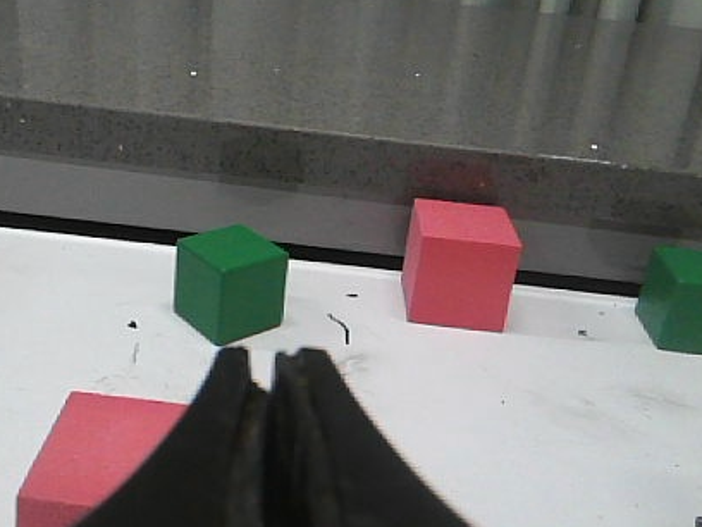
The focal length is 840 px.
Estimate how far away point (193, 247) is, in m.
0.484
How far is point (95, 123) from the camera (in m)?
0.566
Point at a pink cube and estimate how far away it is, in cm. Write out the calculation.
Location: (461, 259)
Edges: (454, 326), (468, 203)
Size in pixels = sqrt((468 - 454)^2 + (326 - 203)^2) = 124 px
True size: about 8.1 cm
Depth = focal length * true size / size in pixels = 840 * 8.1 / 124 = 54.9 cm
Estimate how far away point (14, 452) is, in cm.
38.5
